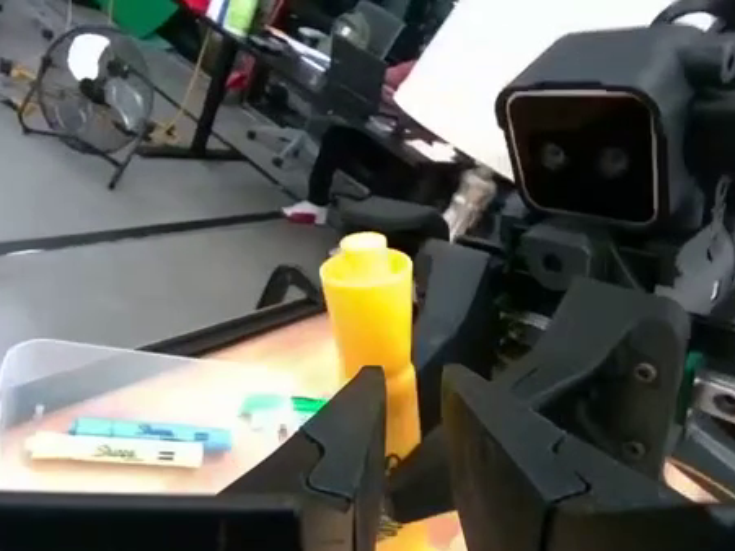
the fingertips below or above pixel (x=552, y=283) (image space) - below
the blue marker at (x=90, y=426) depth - 391 millimetres
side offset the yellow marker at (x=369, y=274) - left: 6 millimetres
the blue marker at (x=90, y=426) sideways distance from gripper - left: 205 millimetres
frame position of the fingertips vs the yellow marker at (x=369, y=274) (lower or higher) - lower
